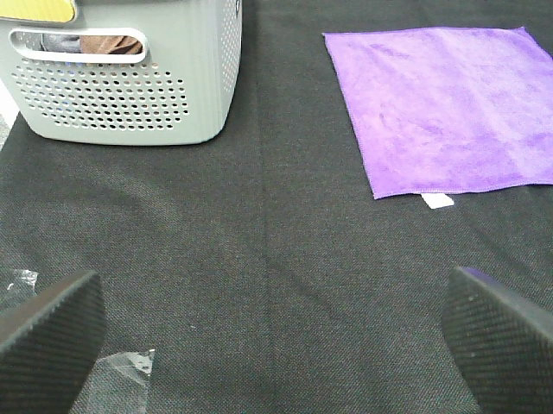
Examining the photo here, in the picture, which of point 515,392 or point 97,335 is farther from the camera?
point 97,335

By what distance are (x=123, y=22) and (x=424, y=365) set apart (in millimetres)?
387

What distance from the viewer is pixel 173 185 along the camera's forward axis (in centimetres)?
47.2

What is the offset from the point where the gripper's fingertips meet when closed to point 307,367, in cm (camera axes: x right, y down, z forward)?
(2.7, 11.5, 23.0)

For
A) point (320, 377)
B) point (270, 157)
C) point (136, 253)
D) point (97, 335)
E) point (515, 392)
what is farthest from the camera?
point (270, 157)

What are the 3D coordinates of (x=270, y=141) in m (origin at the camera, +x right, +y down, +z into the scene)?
(-0.005, -0.058, 0.521)

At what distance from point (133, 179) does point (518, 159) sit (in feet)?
1.457

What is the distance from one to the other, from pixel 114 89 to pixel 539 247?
0.455m

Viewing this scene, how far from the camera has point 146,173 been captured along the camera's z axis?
19.00 inches

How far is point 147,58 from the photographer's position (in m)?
0.408

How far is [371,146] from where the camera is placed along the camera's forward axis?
51.8 centimetres

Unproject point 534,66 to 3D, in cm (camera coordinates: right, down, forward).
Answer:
(37.7, -17.7, 62.6)

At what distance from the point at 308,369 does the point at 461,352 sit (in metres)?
0.260

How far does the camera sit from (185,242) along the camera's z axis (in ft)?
1.396

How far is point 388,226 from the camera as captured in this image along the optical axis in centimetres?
44.3

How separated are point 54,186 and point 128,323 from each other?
7.47 inches

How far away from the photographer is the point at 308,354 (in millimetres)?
357

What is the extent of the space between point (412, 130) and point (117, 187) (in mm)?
359

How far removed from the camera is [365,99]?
0.574 meters

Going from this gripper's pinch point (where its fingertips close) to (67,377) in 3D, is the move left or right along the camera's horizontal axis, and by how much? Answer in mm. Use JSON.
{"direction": "left", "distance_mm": 48}

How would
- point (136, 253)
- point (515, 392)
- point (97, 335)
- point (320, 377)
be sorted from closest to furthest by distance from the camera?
point (515, 392) < point (97, 335) < point (320, 377) < point (136, 253)

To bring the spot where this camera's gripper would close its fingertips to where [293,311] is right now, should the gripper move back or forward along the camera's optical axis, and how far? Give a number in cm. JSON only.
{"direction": "forward", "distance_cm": 26.1}

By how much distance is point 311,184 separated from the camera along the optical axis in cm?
47.8

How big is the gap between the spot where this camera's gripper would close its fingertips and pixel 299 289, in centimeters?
28.2

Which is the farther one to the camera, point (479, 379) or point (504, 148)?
point (504, 148)

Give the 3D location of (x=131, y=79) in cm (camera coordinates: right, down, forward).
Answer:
(-14.2, -10.8, 42.6)

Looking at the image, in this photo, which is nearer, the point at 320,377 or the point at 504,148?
the point at 320,377
